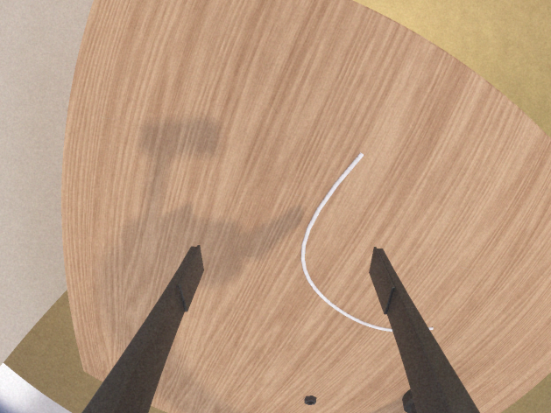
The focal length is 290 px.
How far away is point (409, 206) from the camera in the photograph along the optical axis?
0.231m

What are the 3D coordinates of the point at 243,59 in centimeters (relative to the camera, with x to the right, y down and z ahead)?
(-2.4, -11.0, 19.7)

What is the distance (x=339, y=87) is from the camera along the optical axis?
199 mm

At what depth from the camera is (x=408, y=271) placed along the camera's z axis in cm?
25.8

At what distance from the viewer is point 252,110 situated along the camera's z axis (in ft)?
0.700

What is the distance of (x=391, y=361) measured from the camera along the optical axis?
317 millimetres

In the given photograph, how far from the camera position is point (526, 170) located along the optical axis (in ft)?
0.658

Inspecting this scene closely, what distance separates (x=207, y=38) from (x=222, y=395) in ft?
1.551

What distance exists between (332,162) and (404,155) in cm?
5.9

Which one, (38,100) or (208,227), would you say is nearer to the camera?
(208,227)

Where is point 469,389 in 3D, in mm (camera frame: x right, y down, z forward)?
(330, 312, 346)

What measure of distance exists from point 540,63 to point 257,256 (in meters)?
1.191

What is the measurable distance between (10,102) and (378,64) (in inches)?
18.08

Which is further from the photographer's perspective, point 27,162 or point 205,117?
point 27,162

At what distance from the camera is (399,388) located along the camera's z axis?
0.344 m

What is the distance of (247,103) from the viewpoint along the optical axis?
211 millimetres

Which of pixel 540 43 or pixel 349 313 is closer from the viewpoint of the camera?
pixel 349 313
